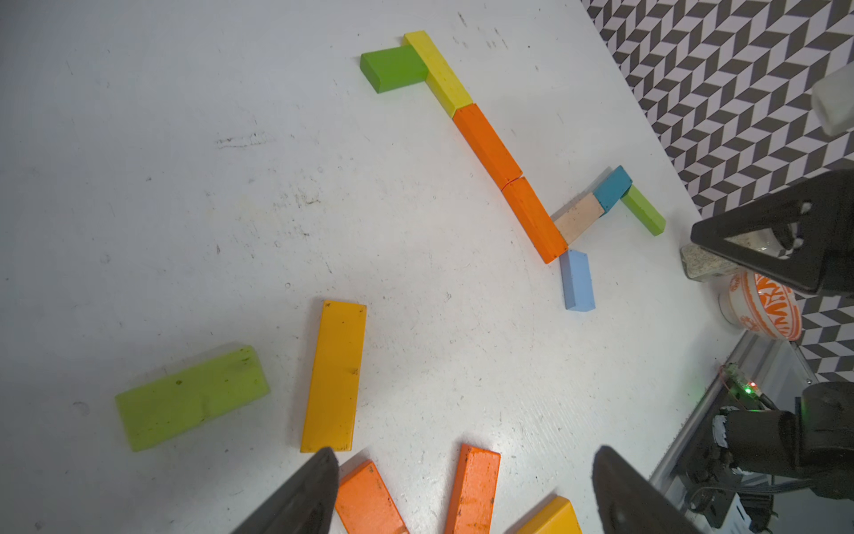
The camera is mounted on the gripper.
how far do the fingers have to go forward to get to the yellow block at (330,412)
Options: 2.8 inches | 4.7 inches | 7.9 inches
-> 2.8 inches
how far do the fingers have to go forward to get to the lime green block at (161,408)
Options: 4.1 inches | 5.9 inches | 2.8 inches | 2.0 inches
-> 2.0 inches
how far do the fingers have to go forward to get to the lime-green block at (392,67)
Options: 11.3 inches | 5.4 inches
-> 11.3 inches
